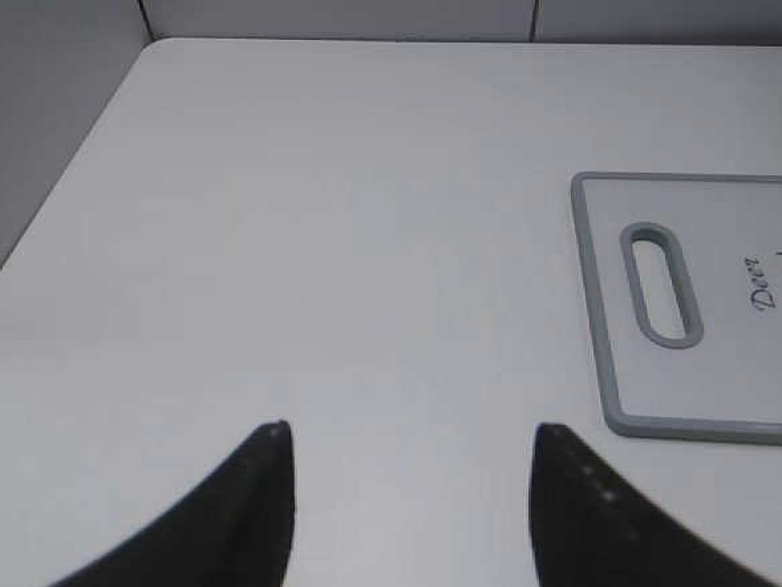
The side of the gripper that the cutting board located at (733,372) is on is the right.
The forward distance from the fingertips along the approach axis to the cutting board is 243 millimeters.
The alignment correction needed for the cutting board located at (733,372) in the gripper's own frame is 192 millimeters right and 103 millimeters down.
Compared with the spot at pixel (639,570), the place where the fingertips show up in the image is higher.
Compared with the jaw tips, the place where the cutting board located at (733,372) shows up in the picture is higher.
